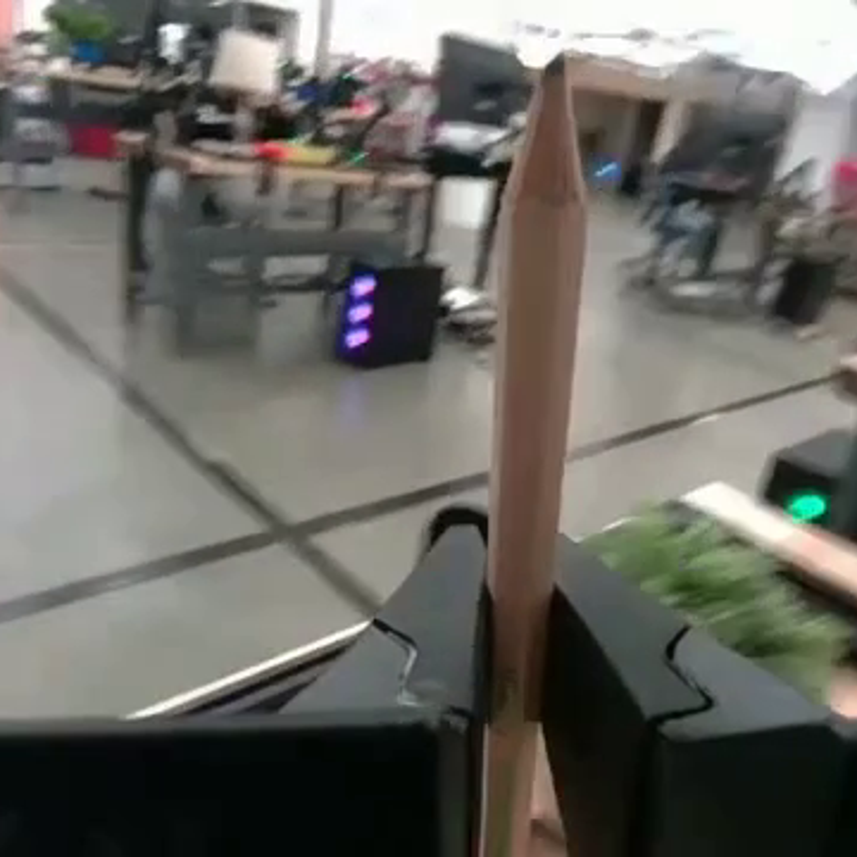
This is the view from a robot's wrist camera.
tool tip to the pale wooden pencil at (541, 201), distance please 5.7 cm.
